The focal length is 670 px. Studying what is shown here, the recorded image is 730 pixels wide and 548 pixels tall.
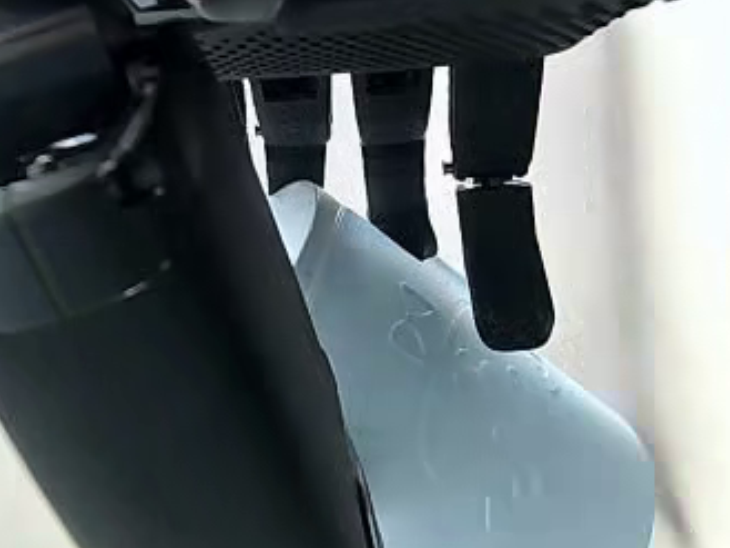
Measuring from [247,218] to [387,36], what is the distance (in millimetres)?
30

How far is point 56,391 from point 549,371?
0.119 meters

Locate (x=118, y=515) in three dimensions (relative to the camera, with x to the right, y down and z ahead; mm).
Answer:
(-26, 26, 71)

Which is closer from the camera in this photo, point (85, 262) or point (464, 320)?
point (85, 262)

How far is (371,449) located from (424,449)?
0.038 ft

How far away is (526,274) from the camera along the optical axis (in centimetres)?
14.4

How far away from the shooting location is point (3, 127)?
0.054m

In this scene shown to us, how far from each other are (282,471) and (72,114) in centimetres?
4.4

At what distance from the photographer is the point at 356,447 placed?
0.450ft

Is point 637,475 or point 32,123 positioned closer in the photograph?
point 32,123

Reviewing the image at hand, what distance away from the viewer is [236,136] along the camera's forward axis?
0.066 metres

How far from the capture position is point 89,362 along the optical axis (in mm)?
62

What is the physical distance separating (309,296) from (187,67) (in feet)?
0.272

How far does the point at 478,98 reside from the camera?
0.445ft

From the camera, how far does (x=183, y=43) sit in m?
0.060

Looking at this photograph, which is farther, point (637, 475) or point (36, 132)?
point (637, 475)

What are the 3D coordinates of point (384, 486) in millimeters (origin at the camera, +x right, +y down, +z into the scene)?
(4, 43, 139)

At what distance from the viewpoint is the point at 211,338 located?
0.065 meters

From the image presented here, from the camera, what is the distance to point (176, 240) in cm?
6.0

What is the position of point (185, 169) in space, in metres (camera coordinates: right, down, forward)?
(-0.016, -0.009, 0.059)
